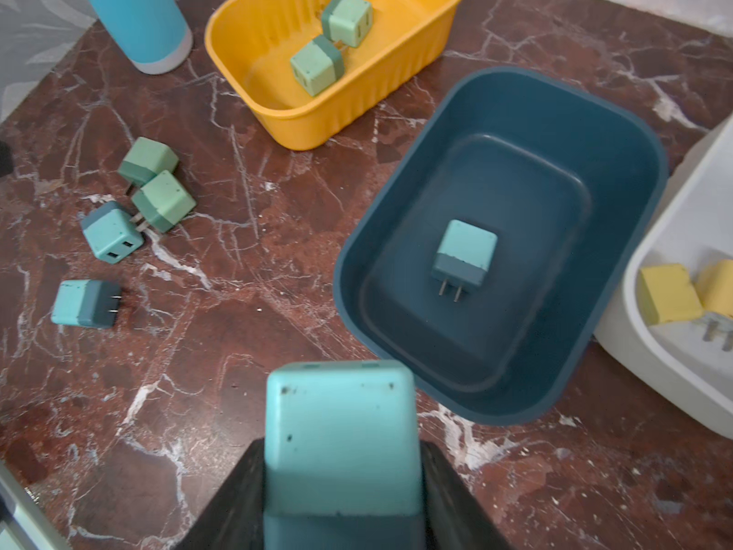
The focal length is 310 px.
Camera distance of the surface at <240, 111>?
It's 13.8 inches away.
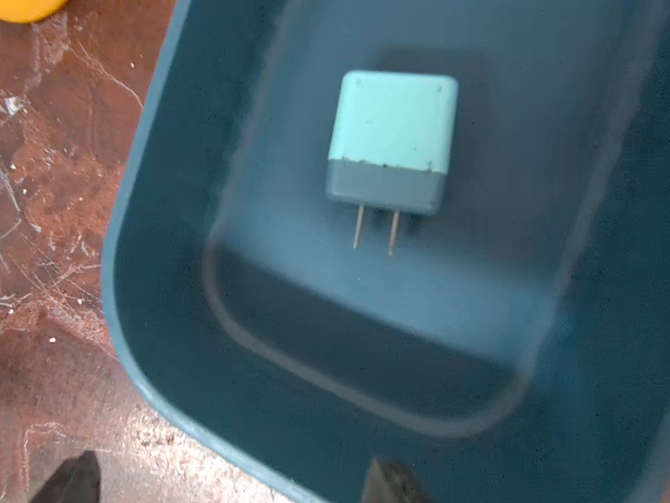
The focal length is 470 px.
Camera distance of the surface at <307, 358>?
It's 8.0 inches away.
